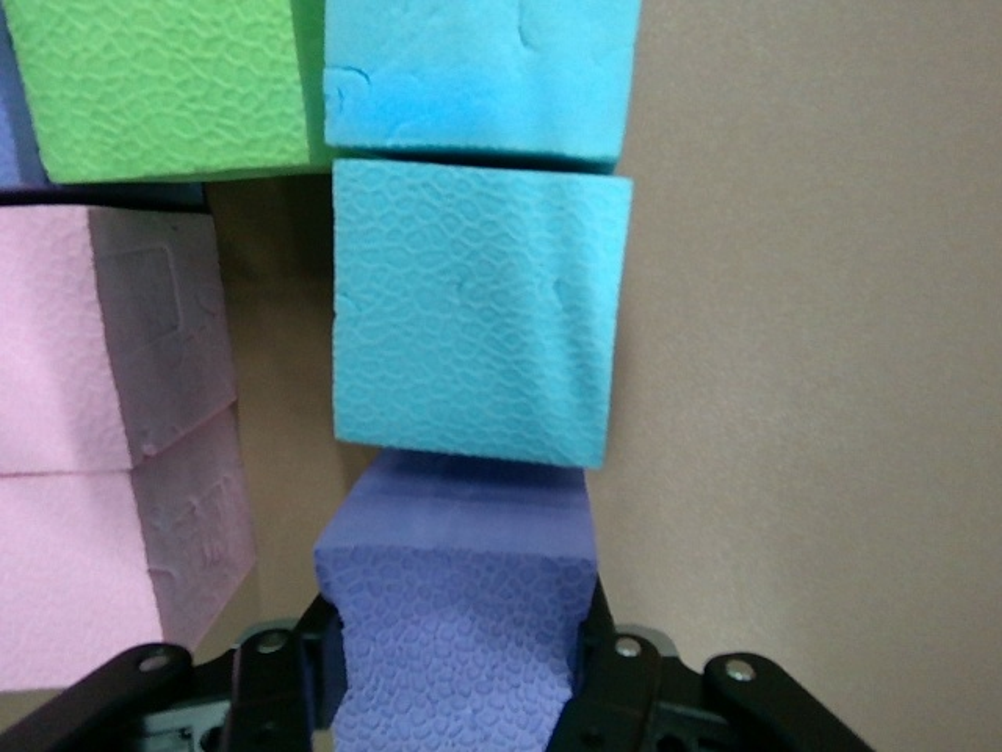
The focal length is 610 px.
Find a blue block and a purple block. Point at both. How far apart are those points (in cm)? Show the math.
Blue block: at (478, 274), depth ~ 12.0 cm
Purple block: at (457, 571), depth ~ 12.8 cm
Offset across the image ~ 6.1 cm
Depth offset = 12.8 - 12.0 = 0.8 cm
Straight-line distance = sqrt(offset across the image**2 + depth offset**2) = sqrt(6.1**2 + 0.8**2) = 6.2 cm
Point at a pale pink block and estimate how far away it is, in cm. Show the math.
Position in the image: (116, 364)
Edge pixels: (117, 209), (117, 469)
Size in the image = 469 - 209 = 260 px
Actual size ~ 6.0 cm
Distance from the camera = focal length * actual size / size in the image = 610 * 6.0 / 260 = 14.1 cm
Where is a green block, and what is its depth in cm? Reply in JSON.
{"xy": [151, 90], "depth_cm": 11.9}
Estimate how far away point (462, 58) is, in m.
0.11
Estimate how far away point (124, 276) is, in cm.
14.0
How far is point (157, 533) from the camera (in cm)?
15.2
